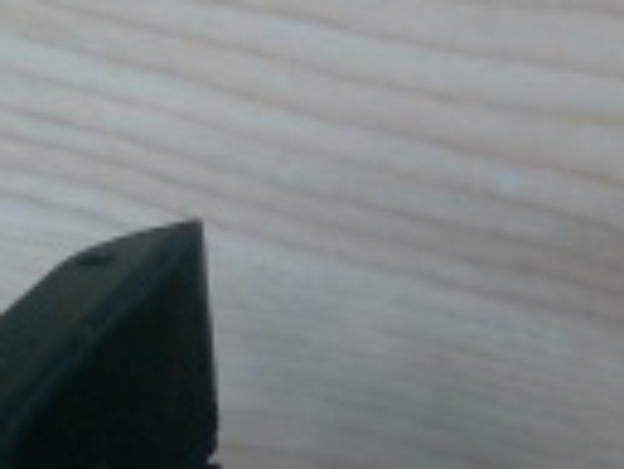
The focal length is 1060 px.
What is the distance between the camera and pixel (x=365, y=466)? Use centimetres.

12.0 cm

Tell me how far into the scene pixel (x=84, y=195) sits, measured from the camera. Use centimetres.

14.6 cm

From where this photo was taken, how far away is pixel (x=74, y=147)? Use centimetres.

15.0 cm

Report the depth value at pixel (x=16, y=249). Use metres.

0.143 m

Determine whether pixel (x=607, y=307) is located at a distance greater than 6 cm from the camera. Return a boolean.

True

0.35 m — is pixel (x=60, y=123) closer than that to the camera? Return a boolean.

True

